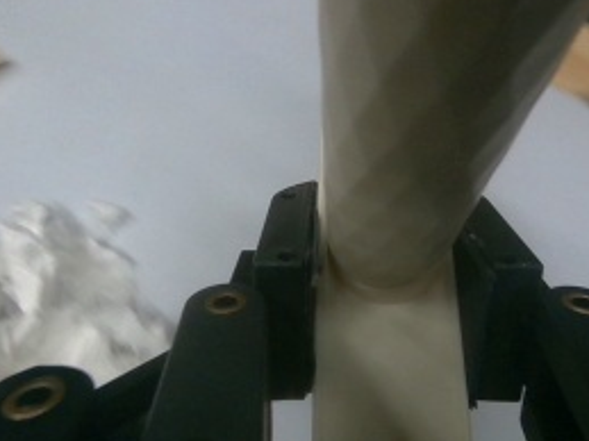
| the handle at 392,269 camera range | 0.08 m |
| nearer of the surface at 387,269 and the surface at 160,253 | the surface at 387,269 |
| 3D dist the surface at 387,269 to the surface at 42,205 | 0.20 m |
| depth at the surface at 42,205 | 0.23 m |
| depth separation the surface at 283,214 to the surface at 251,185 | 0.14 m |
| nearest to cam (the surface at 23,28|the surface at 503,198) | the surface at 503,198 |
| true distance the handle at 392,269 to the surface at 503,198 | 0.18 m |
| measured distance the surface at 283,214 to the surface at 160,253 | 0.14 m |
